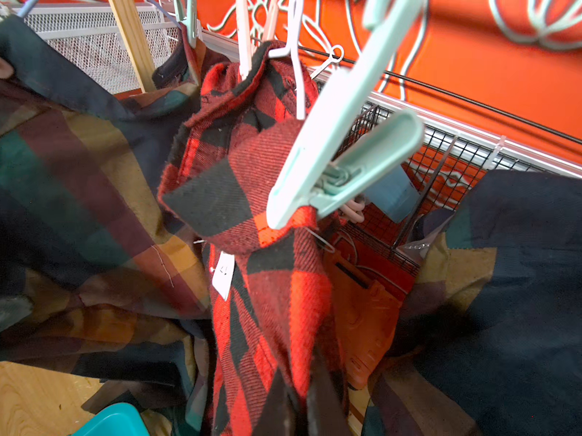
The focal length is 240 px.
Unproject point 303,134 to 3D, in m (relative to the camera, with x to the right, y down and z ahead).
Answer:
(0.004, -0.023, 0.071)

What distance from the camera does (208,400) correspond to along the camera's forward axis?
374 mm

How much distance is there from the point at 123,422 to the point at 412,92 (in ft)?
1.835

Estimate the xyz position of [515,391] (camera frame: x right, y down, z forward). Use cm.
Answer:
(13.6, 9.8, 14.3)

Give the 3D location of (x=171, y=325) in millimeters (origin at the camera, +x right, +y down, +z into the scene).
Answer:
(-164, 139, 350)

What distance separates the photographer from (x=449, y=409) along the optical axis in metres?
0.181

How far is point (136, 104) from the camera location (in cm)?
24.9

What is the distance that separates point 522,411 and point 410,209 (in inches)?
8.97

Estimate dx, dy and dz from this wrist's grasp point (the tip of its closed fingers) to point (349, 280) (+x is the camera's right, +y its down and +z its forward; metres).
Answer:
(0.127, 0.080, 0.442)

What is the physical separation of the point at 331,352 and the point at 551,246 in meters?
0.148

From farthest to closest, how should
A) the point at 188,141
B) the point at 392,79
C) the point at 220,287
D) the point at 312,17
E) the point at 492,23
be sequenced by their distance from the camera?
the point at 312,17, the point at 392,79, the point at 492,23, the point at 220,287, the point at 188,141

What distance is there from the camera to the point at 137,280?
12.68 inches

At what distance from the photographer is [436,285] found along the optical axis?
7.56 inches

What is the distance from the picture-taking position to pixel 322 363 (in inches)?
3.08

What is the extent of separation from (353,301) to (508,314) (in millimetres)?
369

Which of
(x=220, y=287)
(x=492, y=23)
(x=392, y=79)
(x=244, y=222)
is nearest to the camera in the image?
(x=244, y=222)

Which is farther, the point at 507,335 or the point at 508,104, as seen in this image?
the point at 508,104

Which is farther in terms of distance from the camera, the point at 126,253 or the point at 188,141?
the point at 126,253

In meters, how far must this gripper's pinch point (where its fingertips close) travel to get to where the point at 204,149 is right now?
0.098

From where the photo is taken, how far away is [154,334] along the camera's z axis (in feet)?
1.120

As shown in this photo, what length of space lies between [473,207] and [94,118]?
1.126 feet

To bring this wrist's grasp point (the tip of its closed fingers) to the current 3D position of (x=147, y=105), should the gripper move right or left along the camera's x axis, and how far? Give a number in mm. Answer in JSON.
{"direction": "left", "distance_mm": 153}

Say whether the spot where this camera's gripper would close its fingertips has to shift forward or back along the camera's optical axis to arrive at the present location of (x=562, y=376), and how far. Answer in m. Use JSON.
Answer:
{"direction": "forward", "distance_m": 0.028}

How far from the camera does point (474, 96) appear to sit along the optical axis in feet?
0.930

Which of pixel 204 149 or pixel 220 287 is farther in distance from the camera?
pixel 220 287

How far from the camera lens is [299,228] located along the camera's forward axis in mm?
85

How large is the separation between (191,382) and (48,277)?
0.239 meters
